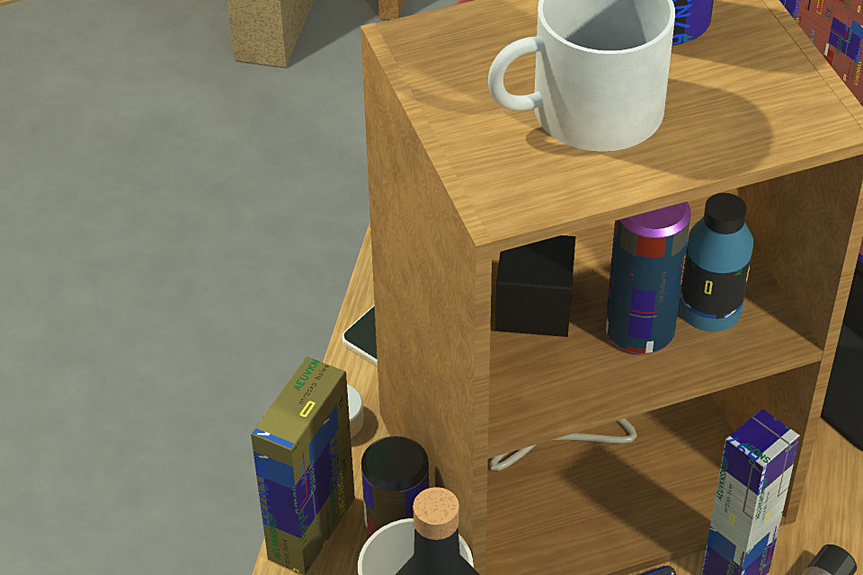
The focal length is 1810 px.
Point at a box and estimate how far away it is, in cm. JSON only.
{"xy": [304, 464], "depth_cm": 141.9}
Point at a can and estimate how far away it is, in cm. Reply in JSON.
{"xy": [646, 278], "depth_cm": 130.4}
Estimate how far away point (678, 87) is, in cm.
125.0
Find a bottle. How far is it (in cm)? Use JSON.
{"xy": [716, 265], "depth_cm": 133.2}
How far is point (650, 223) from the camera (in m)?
1.28
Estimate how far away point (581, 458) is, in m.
1.57
